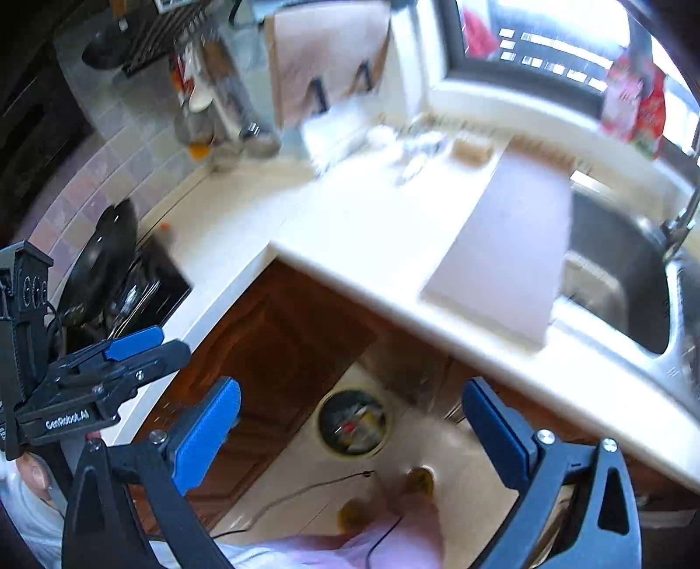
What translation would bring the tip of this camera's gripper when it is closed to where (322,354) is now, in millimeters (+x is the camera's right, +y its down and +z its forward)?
(-91, 137, 709)

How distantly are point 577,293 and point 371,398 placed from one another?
0.743 m

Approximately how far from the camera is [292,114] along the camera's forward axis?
15.05 inches

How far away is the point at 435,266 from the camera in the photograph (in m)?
0.344

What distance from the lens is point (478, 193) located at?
404 mm

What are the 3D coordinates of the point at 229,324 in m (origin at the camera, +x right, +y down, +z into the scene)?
(-0.237, 0.049, 0.484)

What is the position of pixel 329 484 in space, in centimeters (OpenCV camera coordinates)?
(-8.0, 70.0, 84.2)

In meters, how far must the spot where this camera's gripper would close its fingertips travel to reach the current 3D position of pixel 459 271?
0.249

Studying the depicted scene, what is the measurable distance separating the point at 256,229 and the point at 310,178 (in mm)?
167

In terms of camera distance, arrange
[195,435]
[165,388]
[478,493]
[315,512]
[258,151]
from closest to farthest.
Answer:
1. [195,435]
2. [165,388]
3. [258,151]
4. [478,493]
5. [315,512]

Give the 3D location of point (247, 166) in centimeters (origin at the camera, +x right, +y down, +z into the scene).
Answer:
(-29.1, -37.6, 65.2)

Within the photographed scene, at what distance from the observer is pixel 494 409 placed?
0.086 meters

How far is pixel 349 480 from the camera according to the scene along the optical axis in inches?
32.98

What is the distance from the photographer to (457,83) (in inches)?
20.00

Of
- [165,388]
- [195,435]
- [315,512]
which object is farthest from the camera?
[315,512]

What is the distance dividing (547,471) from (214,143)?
79.8 centimetres

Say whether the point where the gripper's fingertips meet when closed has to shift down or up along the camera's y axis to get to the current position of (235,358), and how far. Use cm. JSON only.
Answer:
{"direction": "down", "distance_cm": 9.0}

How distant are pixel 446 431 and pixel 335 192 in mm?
867

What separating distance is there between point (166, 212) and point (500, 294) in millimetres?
932

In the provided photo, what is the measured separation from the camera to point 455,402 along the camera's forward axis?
550mm

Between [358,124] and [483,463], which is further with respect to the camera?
[483,463]

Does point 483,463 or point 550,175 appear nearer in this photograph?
point 550,175

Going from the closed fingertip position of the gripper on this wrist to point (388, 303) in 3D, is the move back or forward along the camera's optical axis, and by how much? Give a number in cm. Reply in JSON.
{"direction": "forward", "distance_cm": 20.6}

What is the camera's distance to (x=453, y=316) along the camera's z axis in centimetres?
30.1

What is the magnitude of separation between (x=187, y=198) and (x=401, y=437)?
111.1 cm

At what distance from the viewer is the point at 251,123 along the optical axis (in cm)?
47.6
